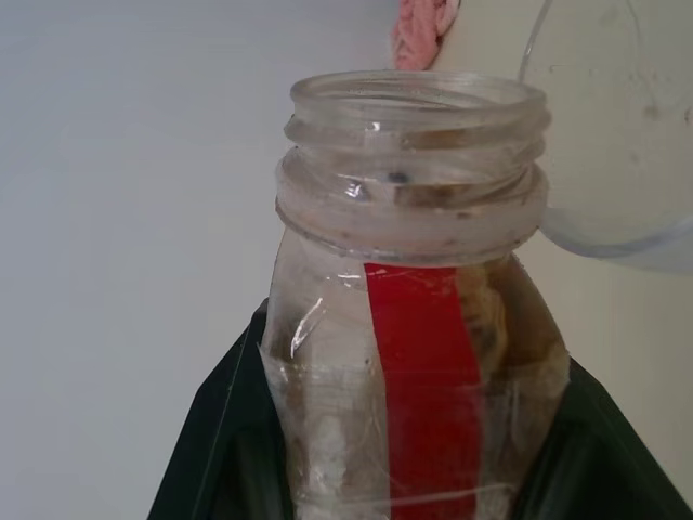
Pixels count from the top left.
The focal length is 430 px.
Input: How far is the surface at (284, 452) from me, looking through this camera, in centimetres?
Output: 6.4 centimetres
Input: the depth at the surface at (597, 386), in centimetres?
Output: 7.2 centimetres
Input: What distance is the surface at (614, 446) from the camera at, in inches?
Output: 2.4 inches
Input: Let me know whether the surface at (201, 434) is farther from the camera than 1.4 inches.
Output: yes
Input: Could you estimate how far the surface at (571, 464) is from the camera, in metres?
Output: 0.064 metres
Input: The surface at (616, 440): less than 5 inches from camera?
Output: yes
